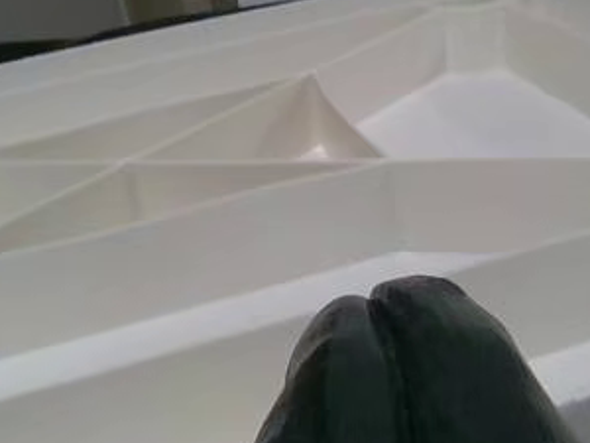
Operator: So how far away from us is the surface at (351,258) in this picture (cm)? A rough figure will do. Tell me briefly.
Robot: The estimated depth of the surface at (351,258) from the camera is 23 cm.
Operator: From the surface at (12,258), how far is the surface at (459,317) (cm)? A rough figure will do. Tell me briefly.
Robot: The surface at (459,317) lies at a distance from the surface at (12,258) of about 16 cm.
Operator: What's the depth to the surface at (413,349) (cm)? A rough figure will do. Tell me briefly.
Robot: Relative to the camera, the surface at (413,349) sits at a depth of 7 cm.
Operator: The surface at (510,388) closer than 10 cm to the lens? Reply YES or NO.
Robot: YES
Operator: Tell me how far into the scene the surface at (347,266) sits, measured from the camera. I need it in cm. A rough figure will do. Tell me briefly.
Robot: The distance from the camera to the surface at (347,266) is 23 cm.
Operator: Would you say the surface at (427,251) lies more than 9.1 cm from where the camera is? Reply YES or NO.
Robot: YES
